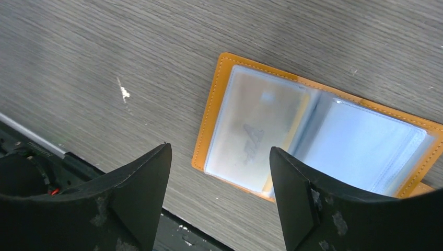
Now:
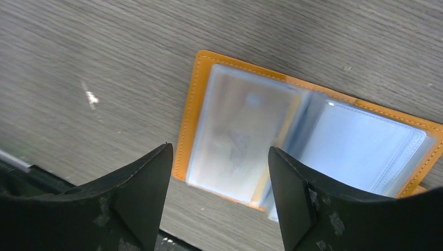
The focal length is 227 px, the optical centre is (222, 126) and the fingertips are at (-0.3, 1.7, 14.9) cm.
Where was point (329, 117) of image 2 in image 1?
[336, 115]
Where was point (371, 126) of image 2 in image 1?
[375, 124]
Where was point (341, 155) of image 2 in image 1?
[345, 150]
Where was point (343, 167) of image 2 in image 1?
[347, 162]
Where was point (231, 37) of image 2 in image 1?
[250, 42]
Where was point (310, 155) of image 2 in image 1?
[317, 150]
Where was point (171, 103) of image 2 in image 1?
[194, 99]
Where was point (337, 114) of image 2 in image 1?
[343, 112]
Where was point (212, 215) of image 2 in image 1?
[226, 205]
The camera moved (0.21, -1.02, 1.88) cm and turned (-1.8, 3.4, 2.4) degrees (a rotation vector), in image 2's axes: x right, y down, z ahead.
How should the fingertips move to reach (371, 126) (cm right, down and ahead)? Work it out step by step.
Match in image 1: (375, 124)
Lens distortion: small
With the camera's turn undone = (375, 124) rotated by (1.8, -3.4, -2.4) degrees = (356, 111)
Shift in x = 356 - 371 = -15 px
Pixels from centre = 356 - 222 = 134 px
Depth = (focal length * move right - pixels from centre * move ahead) / shift = (227 * 0.21 - 134 * 1.88) / (-15) = (47.67 - 251.92) / (-15) = -204.25 / (-15) = 13.6 cm
Right of the camera = (x - centre x) * depth / focal length = (371 - 222) * 13.6 / 227 = 8.9 cm
Down from the camera = (y - centre y) * depth / focal length = (126 - 126) * 13.6 / 227 = 0.0 cm
Offset = (right, down, depth) - fingertips = (8.9, 0.0, 13.6) - (-0.3, 1.7, 14.9) = (9.2, -1.7, -1.3) cm
Would closing now pinch that exact spot? no
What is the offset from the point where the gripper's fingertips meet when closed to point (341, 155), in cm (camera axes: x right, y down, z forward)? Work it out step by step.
Match in image 1: (345, 150)
Lens distortion: small
With the camera's turn undone = (345, 150) rotated by (1.8, -3.4, -2.4) degrees = (329, 137)
Shift in y = 137 - 155 = -18 px
Pixels from centre = 137 - 126 = 11 px
Depth = (focal length * move down - pixels from centre * move ahead) / shift = (227 * (-1.02) - 11 * 1.88) / (-18) = (-231.54 - 20.68) / (-18) = -252.22 / (-18) = 14.0 cm
Right of the camera = (x - centre x) * depth / focal length = (341 - 222) * 14.0 / 227 = 7.3 cm
Down from the camera = (y - centre y) * depth / focal length = (155 - 126) * 14.0 / 227 = 1.8 cm
Offset = (right, down, depth) - fingertips = (7.3, 1.8, 14.0) - (-0.3, 1.7, 14.9) = (7.6, 0.1, -0.9) cm
Would closing now pinch that exact spot? no
